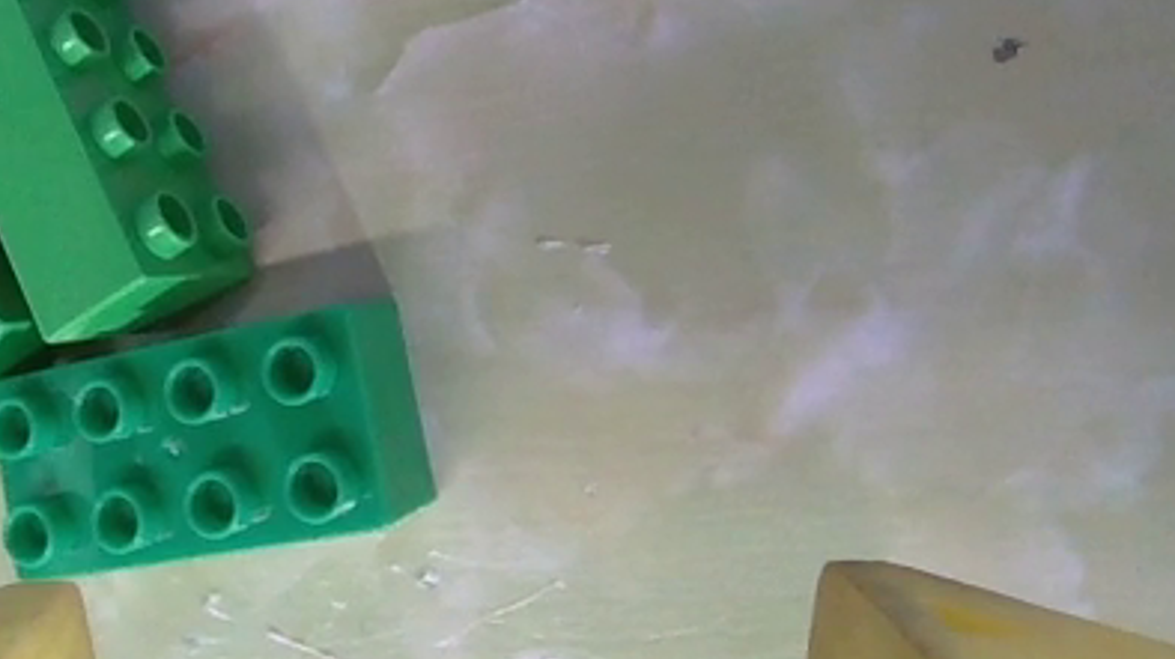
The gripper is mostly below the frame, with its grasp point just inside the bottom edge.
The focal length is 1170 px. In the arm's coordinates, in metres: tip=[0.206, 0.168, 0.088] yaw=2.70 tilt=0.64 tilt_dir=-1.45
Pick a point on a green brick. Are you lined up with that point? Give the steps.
Green brick: pixel (117, 231)
Spot straight below the gripper: (652, 475)
Gap right in the picture ~ -0.066 m
Gap up in the picture ~ 0.036 m
Picture right, in the arm's axes = (cos(yaw), sin(yaw)) = (cos(2.70), sin(2.70)) = (-0.904, 0.427)
Picture up, in the arm's axes = (-sin(yaw), cos(yaw)) = (-0.427, -0.904)
Move = gap right * picture right + gap up * picture up = -0.066 * (-0.904, 0.427) + 0.036 * (-0.427, -0.904) = (0.044, -0.061) m
Target = tip + move = (0.206, 0.168) + (0.044, -0.061) = (0.250, 0.107) m
Distance to move = sqrt(0.044**2 + (-0.061)**2) = 0.075 m
Lined up (within 0.02 m)? 0.075 >= 0.02, so no
